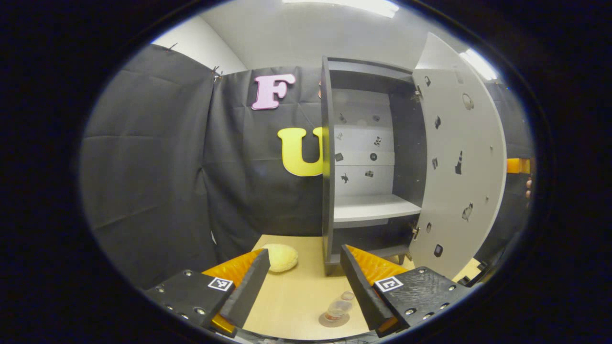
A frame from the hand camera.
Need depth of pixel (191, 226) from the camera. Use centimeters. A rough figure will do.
About 59 centimeters from the camera.
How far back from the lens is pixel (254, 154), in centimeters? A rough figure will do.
Roughly 80 centimeters.
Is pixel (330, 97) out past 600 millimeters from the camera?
No.
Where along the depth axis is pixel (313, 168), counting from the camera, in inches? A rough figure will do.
Pixel (313, 168) sits about 31 inches away.
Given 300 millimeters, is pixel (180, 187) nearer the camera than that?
No.
